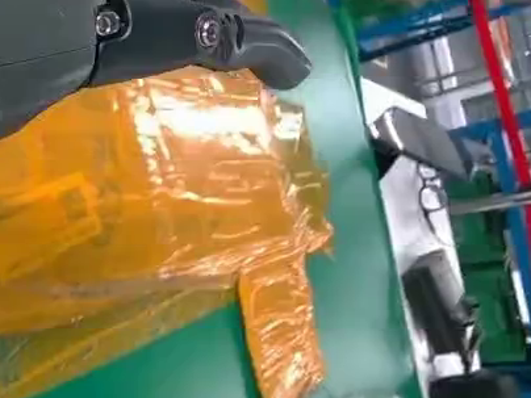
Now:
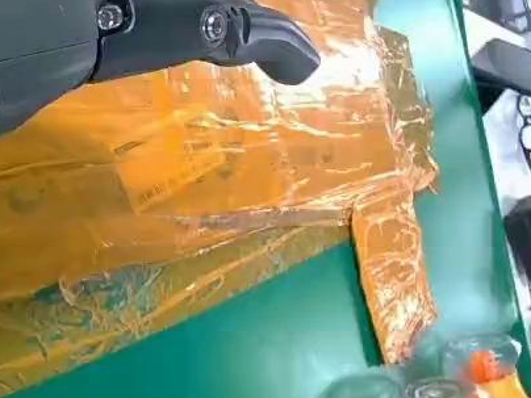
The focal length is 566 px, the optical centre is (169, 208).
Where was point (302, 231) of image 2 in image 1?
[186, 296]
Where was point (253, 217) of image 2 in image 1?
[130, 284]
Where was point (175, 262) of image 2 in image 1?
[44, 331]
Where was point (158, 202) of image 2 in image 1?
[25, 273]
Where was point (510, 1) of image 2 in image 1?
[424, 67]
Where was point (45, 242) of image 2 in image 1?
out of view
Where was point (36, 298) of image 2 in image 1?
out of view
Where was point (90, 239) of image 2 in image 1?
out of view
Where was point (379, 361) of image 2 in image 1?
out of view
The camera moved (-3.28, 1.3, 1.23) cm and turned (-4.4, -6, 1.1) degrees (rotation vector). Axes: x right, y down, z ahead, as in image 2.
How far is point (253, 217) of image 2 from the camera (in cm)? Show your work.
In image 1: (130, 284)
Lens distortion: small
Without the rotation = (130, 284) rotated by (4.4, 6, -1.1) degrees = (190, 240)
Shift in x = 190 - 253 = -63 px
Pixels from centre = 190 - 169 = 21 px
Depth = (focal length · move right - pixels from centre · move ahead) / shift = (566 · (-3.28) - 21 · 1.23) / (-63) = (-1856.48 - 25.83) / (-63) = -1882.31 / (-63) = 29.9 cm
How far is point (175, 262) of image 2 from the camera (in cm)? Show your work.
In image 1: (44, 331)
Lens distortion: small
Without the rotation = (44, 331) rotated by (4.4, 6, -1.1) degrees = (108, 286)
Shift in x = 108 - 175 = -67 px
Pixels from centre = 108 - 169 = -61 px
Depth = (focal length · move right - pixels from centre · move ahead) / shift = (566 · (-3.28) - (-61) · 1.23) / (-67) = (-1856.48 - (-75.03)) / (-67) = -1781.45 / (-67) = 26.6 cm
